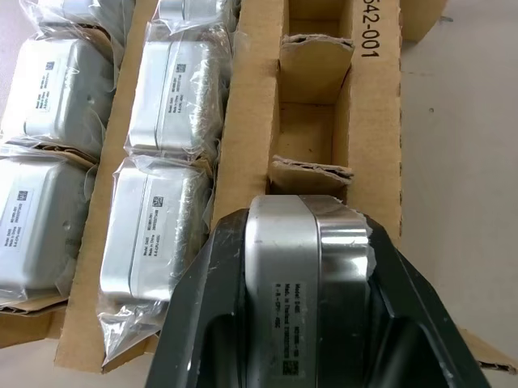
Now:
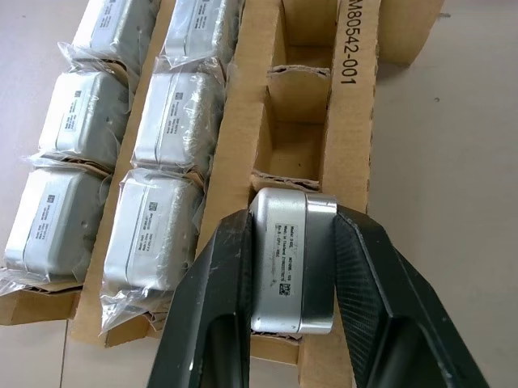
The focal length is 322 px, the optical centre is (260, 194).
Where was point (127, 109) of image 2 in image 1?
[112, 86]
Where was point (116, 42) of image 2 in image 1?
[95, 4]
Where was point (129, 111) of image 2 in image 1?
[114, 88]
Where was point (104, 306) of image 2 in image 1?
[105, 327]
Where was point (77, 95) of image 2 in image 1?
[49, 68]
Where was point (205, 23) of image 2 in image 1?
out of view
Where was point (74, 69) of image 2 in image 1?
[42, 36]
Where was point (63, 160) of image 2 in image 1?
[36, 147]
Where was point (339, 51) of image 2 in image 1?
[357, 21]
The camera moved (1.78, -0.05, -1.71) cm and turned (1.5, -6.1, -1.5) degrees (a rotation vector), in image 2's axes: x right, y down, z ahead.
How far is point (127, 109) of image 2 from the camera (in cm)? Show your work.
In image 1: (112, 86)
Lens distortion: small
Without the rotation = (112, 86) rotated by (-1.5, 6.1, 1.5) degrees = (155, 96)
Shift in x = 155 - 127 = 28 px
Pixels from centre = 155 - 260 = -105 px
Depth = (focal length × move right - pixels from centre × move ahead) / shift = (322 × 1.78 - (-105) × (-1.71)) / 28 = (573.16 - 179.55) / 28 = 393.61 / 28 = 14.1 cm
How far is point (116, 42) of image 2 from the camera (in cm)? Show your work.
In image 1: (95, 4)
Lens distortion: small
Without the rotation = (95, 4) rotated by (-1.5, 6.1, 1.5) degrees = (143, 20)
Shift in x = 143 - 116 = 27 px
Pixels from centre = 143 - 260 = -117 px
Depth = (focal length × move right - pixels from centre × move ahead) / shift = (322 × 1.78 - (-117) × (-1.71)) / 27 = (573.16 - 200.07) / 27 = 373.09 / 27 = 13.8 cm
